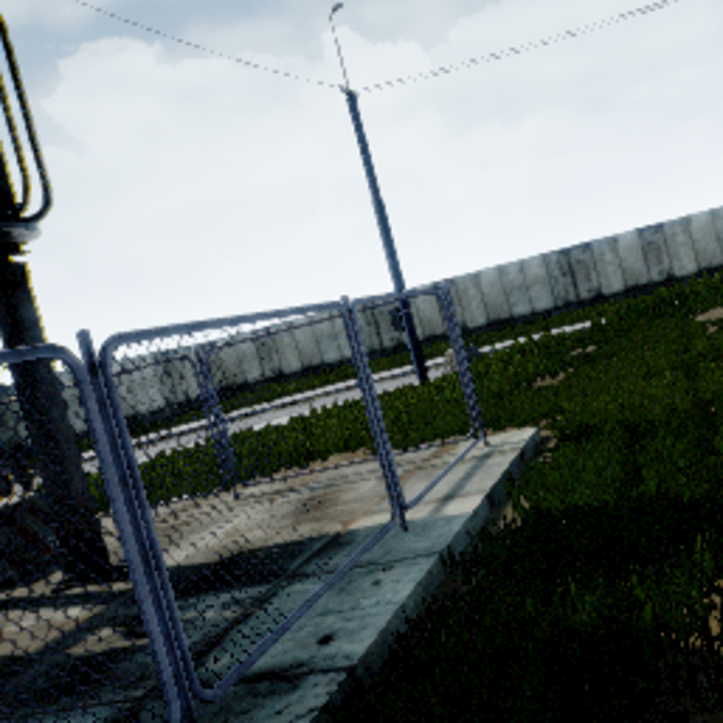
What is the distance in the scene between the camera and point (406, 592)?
251 inches

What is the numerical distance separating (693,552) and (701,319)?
37.0ft

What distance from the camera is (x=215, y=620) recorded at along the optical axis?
706cm

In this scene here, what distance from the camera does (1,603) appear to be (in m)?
10.1

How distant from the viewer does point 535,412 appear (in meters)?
13.2

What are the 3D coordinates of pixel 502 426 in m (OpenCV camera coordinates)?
(2.13, 0.97, 13.07)

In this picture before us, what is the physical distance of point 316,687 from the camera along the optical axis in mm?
5092

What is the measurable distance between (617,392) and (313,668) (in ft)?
27.1

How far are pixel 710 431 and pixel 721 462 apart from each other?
5.54ft

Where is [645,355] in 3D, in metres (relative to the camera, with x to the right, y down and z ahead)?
(4.72, -0.07, 14.35)

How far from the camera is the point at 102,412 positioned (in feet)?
15.3

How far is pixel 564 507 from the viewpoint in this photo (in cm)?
773

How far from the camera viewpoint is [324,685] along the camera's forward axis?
16.7ft

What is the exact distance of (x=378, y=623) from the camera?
5895mm

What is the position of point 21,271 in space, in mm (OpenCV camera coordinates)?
(-3522, -939, 9938)

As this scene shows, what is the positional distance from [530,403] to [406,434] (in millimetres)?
1972

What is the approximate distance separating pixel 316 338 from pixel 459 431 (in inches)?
1471
